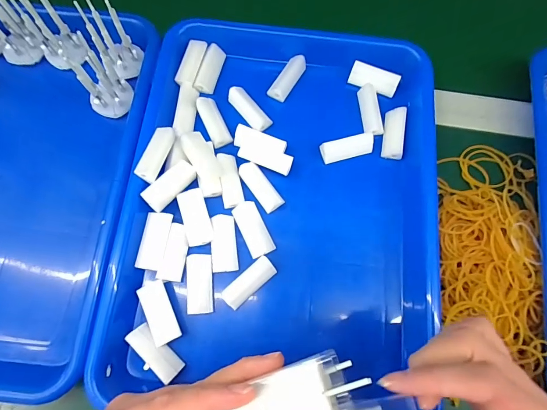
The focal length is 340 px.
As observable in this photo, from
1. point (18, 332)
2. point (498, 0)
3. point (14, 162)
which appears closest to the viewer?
point (18, 332)

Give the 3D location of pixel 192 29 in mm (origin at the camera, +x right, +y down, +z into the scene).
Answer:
(-75, -163, 311)

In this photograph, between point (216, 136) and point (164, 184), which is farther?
point (216, 136)

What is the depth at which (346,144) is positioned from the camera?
29.8 cm

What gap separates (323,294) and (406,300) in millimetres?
65

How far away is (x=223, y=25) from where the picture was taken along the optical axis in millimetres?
320

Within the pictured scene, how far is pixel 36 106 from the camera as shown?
1.054ft

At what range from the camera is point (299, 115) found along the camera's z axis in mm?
318

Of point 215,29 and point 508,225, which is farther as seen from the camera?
point 215,29

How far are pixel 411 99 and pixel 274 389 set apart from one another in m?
0.273

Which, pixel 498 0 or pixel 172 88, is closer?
pixel 172 88

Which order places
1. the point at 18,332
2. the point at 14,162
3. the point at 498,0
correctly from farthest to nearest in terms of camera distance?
the point at 498,0 → the point at 14,162 → the point at 18,332

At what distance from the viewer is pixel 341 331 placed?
26.9 centimetres

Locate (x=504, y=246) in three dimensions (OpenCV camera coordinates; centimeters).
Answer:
(18.0, 3.3, 26.2)

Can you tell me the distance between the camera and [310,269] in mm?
281

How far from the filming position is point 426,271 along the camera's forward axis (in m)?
0.259

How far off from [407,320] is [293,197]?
0.438ft

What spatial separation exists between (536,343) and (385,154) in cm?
18.6

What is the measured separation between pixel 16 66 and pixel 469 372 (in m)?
0.432

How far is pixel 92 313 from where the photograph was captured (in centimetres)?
24.3

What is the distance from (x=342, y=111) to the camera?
0.319 metres

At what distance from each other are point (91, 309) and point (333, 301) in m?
0.185

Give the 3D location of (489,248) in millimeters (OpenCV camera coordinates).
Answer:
(167, 33, 259)
